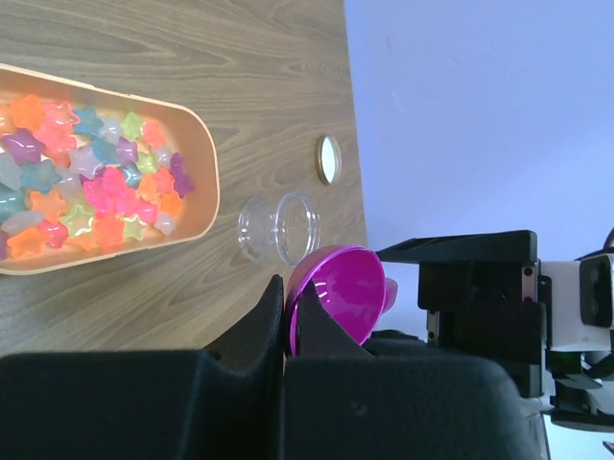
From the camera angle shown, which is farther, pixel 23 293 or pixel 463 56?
pixel 463 56

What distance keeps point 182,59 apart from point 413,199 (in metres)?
0.592

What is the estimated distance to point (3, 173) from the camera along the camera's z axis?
0.204 m

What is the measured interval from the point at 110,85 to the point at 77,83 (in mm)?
73

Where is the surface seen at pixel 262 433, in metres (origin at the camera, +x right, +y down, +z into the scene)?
(-0.008, 0.033, 0.062)

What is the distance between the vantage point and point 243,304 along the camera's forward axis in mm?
427

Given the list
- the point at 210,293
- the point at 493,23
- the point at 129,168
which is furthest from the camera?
the point at 493,23

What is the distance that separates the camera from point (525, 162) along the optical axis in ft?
2.344

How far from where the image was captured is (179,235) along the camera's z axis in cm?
30.8

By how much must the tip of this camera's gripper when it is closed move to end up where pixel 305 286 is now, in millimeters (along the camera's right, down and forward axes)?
(5, -2, -23)

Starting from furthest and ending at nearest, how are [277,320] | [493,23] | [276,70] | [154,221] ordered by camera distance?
[493,23] → [276,70] → [154,221] → [277,320]

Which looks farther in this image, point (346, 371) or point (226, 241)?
point (226, 241)

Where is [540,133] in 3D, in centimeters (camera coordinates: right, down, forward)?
(43.0, -18.8, 69.2)

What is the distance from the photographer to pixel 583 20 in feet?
2.057

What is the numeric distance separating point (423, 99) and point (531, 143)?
0.220 m

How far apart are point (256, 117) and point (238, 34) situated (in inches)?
3.61

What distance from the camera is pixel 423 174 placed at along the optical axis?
31.25 inches

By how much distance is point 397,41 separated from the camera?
0.745 metres

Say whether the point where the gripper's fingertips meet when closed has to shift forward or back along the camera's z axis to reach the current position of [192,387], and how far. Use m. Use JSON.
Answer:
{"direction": "back", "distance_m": 0.114}

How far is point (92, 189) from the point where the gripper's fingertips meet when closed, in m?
0.178

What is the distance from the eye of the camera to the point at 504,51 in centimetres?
68.1

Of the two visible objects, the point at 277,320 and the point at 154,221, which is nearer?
the point at 277,320

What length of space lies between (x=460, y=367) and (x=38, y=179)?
258mm

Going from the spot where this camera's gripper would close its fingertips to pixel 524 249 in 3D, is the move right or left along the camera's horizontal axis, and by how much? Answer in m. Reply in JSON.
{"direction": "right", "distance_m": 0.153}

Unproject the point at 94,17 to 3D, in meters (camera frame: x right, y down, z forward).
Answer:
(-0.153, -0.154, 0.264)

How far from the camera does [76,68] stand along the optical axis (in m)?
0.252

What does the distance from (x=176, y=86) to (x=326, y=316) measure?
0.307 metres
